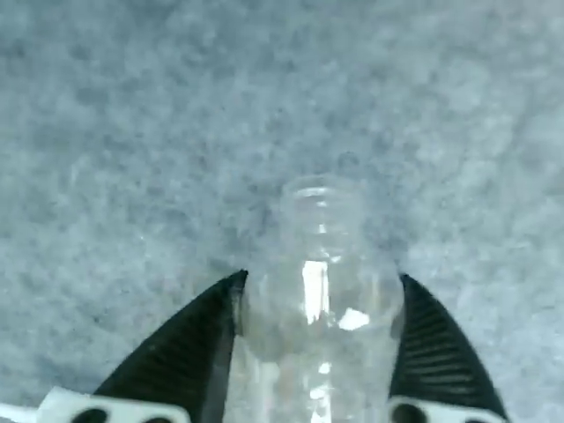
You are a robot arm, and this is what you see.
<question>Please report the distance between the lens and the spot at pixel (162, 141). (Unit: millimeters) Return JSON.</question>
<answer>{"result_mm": 107}</answer>
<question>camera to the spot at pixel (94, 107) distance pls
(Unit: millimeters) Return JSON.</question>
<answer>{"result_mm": 105}</answer>
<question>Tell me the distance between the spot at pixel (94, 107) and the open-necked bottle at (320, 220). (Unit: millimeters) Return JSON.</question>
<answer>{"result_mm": 67}</answer>
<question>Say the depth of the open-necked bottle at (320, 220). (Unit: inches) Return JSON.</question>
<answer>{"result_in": 4.3}</answer>
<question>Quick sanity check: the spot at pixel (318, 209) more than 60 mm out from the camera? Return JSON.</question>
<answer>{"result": true}</answer>
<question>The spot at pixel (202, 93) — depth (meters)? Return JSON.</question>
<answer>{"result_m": 0.102}</answer>
